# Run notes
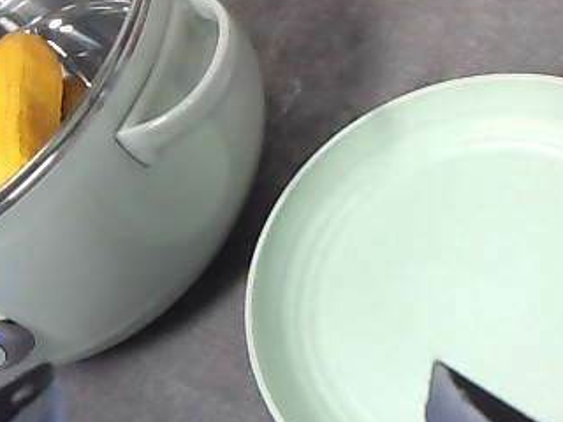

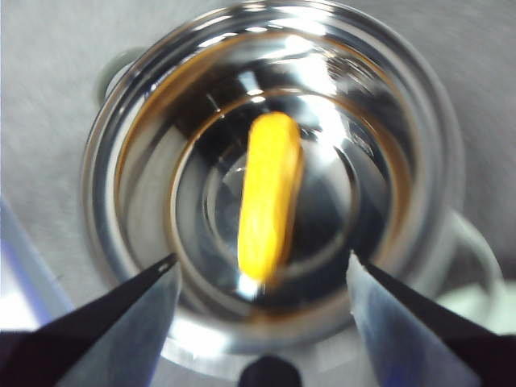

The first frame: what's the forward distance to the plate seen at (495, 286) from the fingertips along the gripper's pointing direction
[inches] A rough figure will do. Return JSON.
{"answer_in": 8}

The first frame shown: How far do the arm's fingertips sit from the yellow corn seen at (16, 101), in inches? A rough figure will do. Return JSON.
{"answer_in": 12}

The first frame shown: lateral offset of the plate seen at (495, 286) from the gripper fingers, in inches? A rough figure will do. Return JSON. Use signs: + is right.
{"right_in": 4}

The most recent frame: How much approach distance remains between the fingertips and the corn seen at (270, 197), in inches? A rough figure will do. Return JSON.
{"answer_in": 5}

